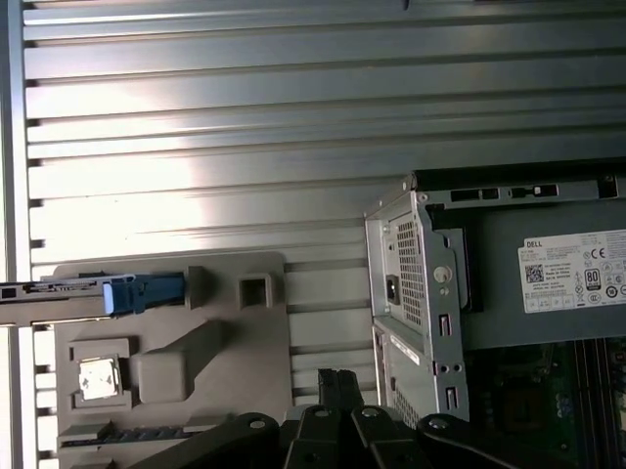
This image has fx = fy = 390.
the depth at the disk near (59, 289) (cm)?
approx. 21.7cm

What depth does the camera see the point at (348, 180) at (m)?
approx. 0.382m

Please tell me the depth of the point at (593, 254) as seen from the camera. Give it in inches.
approx. 8.7in

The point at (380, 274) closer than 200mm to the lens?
no

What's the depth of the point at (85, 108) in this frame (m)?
approx. 0.379m

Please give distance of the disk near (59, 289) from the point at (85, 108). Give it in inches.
approx. 9.4in

